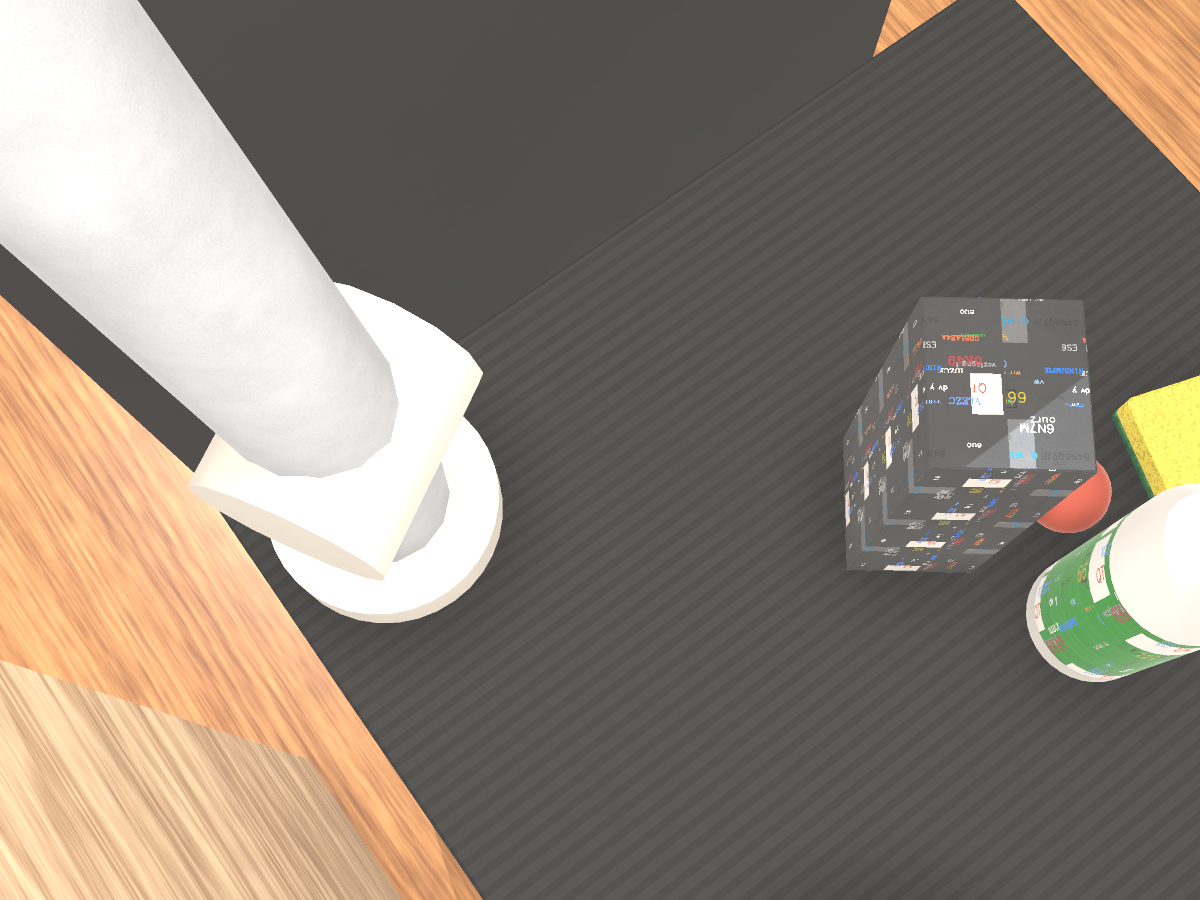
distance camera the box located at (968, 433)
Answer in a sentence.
The box located at (968, 433) appears at a camera distance of 0.533 m.
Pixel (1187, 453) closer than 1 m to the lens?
Yes
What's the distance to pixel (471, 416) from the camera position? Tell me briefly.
Looking through the camera, pixel (471, 416) is about 0.742 m away.
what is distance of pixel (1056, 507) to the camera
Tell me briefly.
The distance between the lens and pixel (1056, 507) is 0.688 m.
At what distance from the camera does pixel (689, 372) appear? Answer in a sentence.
From the viewpoint of this photo, pixel (689, 372) is 0.748 m away.
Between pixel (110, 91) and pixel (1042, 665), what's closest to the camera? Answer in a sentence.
In the comparison between pixel (110, 91) and pixel (1042, 665), the closer to the camera is pixel (110, 91).
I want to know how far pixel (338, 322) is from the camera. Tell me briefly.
The camera depth at pixel (338, 322) is 0.480 m.
